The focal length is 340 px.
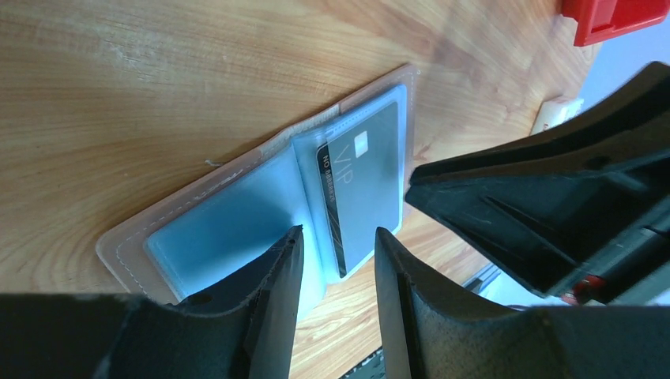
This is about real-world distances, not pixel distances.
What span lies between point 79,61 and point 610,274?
0.20 meters

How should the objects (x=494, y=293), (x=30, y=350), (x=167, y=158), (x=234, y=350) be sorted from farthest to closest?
(x=494, y=293) > (x=167, y=158) > (x=234, y=350) > (x=30, y=350)

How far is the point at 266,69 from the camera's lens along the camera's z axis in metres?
0.12

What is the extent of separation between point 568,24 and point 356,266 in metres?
0.37

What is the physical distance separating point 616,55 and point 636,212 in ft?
2.04

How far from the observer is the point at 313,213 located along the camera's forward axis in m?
0.15

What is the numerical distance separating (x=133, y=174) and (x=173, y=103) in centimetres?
2.4

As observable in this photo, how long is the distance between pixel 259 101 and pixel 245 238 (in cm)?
5.2

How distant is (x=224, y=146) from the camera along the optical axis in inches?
4.66

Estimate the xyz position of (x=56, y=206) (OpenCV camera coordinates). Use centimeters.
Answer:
(-7.4, 0.4, 8.8)

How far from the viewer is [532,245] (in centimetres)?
16.0

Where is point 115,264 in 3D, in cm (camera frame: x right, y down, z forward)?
(-6.9, 2.2, 10.4)

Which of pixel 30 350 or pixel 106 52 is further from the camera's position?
pixel 106 52

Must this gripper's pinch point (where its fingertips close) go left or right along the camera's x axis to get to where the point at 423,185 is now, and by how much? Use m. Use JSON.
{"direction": "right", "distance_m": 0.041}

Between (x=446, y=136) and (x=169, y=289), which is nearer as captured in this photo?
(x=169, y=289)

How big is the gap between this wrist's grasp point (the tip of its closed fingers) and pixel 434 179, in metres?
0.05

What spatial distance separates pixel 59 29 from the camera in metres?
0.07

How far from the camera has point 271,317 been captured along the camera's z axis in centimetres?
7.8

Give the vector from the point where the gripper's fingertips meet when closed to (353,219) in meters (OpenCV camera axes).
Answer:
(0.008, -0.004, 0.024)

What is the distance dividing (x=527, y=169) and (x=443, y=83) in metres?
0.09

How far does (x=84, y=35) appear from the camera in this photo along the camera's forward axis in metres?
0.08

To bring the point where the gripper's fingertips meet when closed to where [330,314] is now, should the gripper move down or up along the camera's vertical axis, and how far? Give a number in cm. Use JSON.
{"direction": "down", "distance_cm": 6.5}

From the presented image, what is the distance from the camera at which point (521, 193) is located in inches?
5.89

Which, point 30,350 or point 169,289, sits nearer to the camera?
point 30,350

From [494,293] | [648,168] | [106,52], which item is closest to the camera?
[106,52]

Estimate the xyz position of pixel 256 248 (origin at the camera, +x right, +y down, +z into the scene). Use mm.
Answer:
(-34, 22, 138)

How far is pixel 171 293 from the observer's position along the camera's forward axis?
0.385 feet
